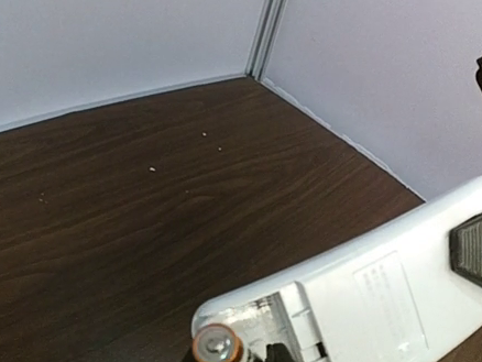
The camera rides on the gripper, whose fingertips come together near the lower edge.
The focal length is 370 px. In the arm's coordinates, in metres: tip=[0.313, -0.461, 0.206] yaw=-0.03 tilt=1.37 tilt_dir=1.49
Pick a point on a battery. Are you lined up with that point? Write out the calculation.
Battery: at (218, 344)
Spot straight below the gripper: (239, 358)
Error right in the picture ≈ -0.010 m
Error up in the picture ≈ -0.006 m (measured in the arm's xy plane; from this camera angle, the point appears above the landing spot)
Picture right, in the arm's axes = (cos(yaw), sin(yaw)) = (cos(-0.03), sin(-0.03)) = (1.000, -0.030)
Picture up, in the arm's axes = (-sin(yaw), cos(yaw)) = (0.030, 1.000)
Move = error right · picture right + error up · picture up = -0.010 · (1.000, -0.030) + (-0.006) · (0.030, 1.000) = (-0.010, -0.006) m
Target = tip + move = (0.313, -0.461) + (-0.010, -0.006) = (0.303, -0.467) m
Length of the move = √((-0.010)² + (-0.006)²) = 0.012 m
Lined up (within 0.02 m)? 0.012 < 0.02, so yes
